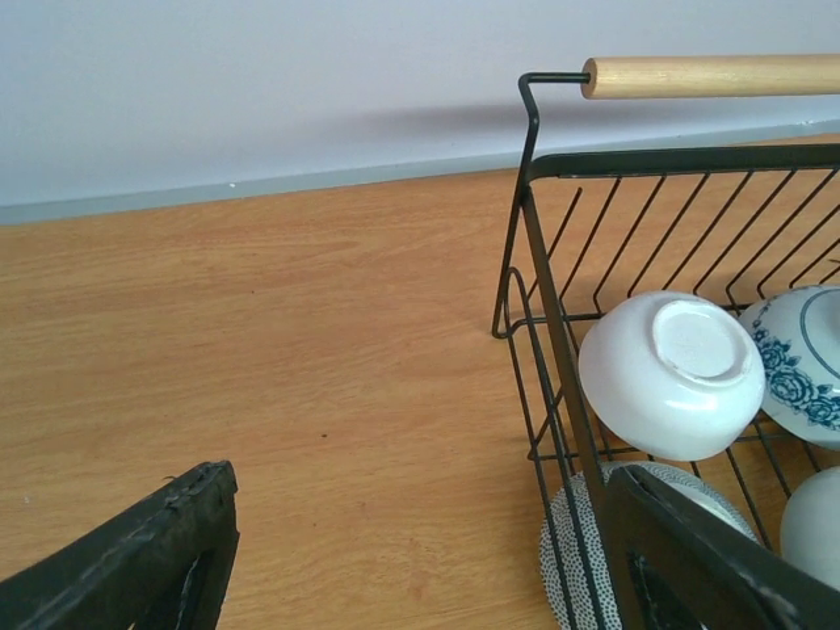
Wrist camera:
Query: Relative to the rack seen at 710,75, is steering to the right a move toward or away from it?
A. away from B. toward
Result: B
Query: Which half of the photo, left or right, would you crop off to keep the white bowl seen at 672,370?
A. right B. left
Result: B
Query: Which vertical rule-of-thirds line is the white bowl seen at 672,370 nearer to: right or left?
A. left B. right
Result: B
